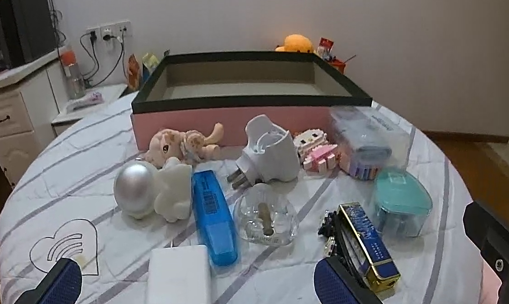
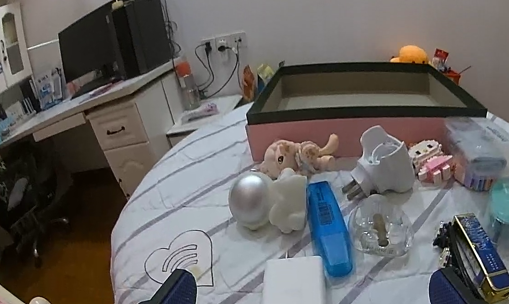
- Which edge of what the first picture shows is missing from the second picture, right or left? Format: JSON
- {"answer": "right"}
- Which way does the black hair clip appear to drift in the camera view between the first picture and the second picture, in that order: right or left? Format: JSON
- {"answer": "right"}
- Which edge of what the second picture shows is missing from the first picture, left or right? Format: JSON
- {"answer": "left"}
